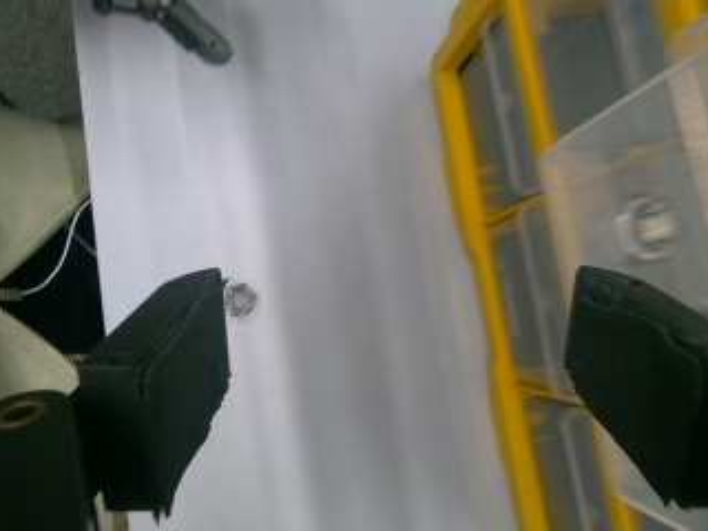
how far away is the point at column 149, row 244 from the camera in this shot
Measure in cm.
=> 33.3 cm
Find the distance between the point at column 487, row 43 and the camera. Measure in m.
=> 0.296 m
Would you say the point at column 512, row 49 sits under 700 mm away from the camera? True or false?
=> True
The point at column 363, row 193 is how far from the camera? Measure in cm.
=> 36.8 cm
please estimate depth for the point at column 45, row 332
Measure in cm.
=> 34.3 cm
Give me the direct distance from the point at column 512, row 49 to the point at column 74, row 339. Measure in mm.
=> 354 mm
